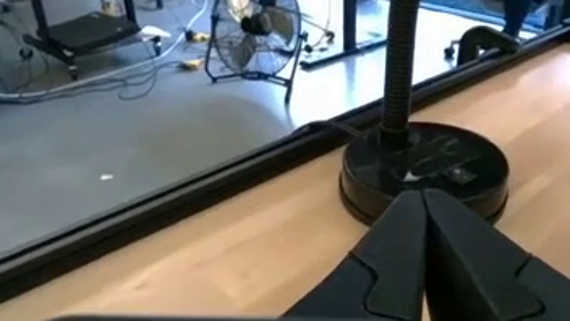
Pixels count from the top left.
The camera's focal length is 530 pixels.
### Does the direction the gripper faces take it within 2 inches of the black desk lamp at 408,156?
no

### Quick check: fingertips to the black desk lamp at 408,156, along the approach axis, how far in inches? A rough figure will do.
10

